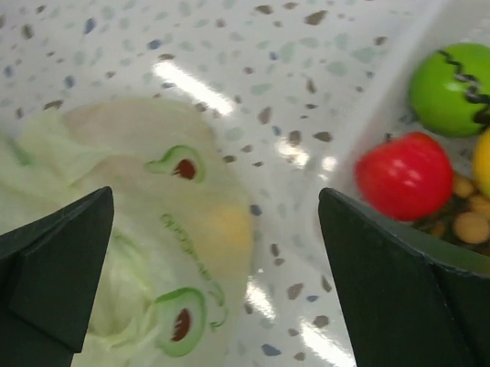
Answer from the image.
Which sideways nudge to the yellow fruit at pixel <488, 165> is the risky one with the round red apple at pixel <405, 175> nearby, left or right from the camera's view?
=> Left
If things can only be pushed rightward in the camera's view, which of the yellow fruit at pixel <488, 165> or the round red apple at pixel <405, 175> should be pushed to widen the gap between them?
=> The yellow fruit
